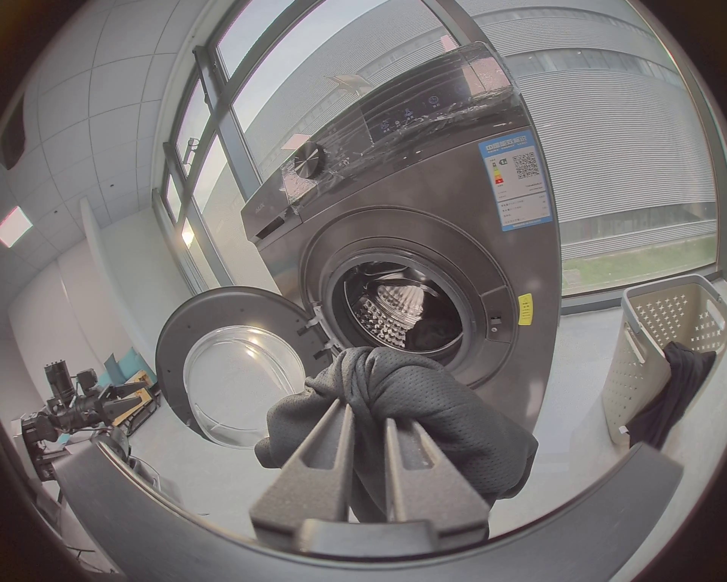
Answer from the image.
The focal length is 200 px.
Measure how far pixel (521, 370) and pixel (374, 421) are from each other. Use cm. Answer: About 36.4 cm
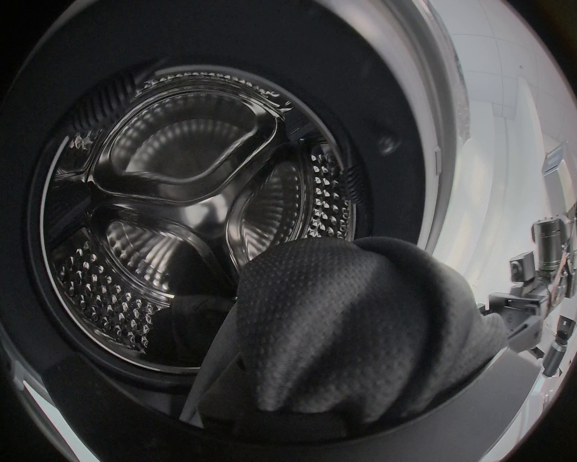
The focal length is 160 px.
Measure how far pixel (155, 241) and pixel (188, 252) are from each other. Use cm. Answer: About 7.4 cm
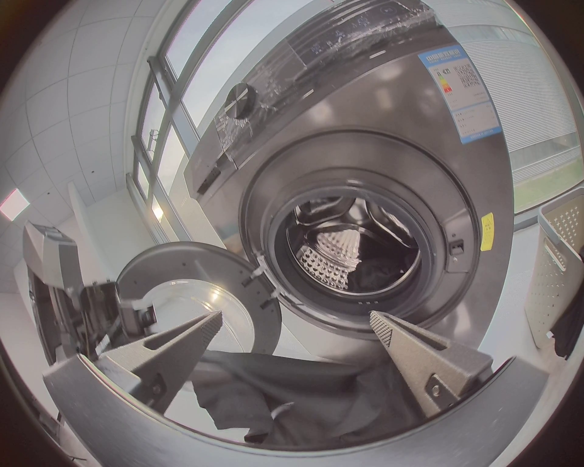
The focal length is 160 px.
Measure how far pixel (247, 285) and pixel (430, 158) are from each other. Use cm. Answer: About 40.4 cm
